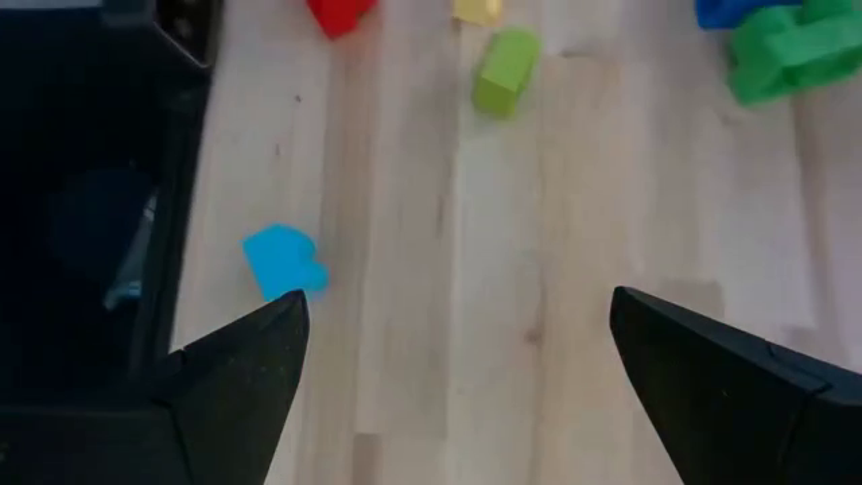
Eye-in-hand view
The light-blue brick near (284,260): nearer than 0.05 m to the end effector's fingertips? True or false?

false

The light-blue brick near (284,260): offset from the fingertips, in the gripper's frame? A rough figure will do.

left: 0.08 m, down: 0.02 m, forward: 0.09 m

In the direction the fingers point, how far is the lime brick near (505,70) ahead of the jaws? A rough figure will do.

0.13 m

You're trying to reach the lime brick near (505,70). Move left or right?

right

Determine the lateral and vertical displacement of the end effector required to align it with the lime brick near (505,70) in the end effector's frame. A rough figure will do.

right: 0.03 m, up: 0.06 m

